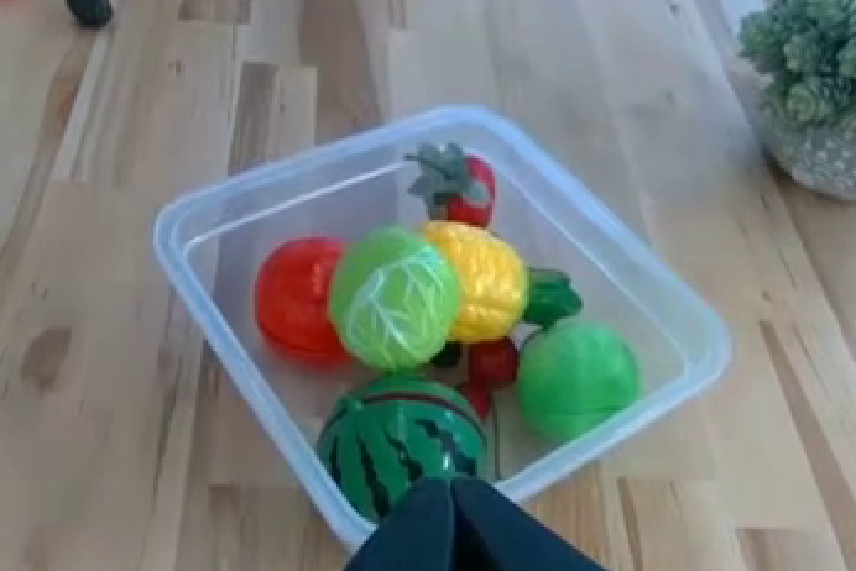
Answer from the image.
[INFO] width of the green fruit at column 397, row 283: 46 millimeters
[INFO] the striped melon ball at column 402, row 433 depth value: 275 millimeters
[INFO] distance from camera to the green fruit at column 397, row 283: 284 millimeters
